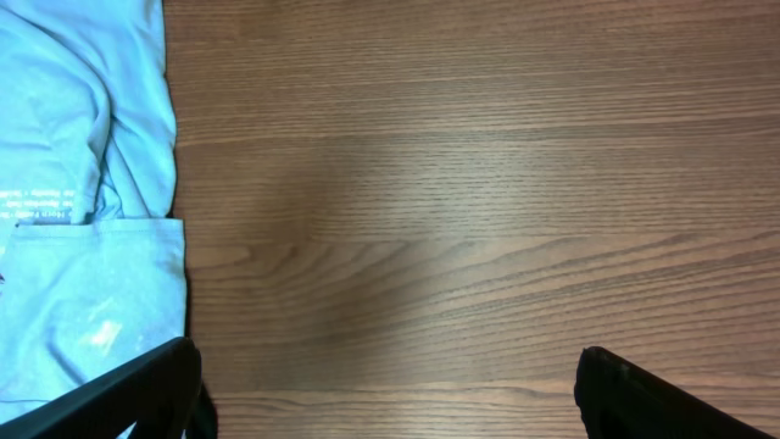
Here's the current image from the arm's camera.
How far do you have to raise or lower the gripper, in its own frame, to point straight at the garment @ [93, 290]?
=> down 4.3 in
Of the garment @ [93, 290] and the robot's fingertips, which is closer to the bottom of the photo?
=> the robot's fingertips
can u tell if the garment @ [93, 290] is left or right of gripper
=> left
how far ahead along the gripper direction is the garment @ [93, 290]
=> around 6.9 in
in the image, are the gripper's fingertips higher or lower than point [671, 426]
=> higher
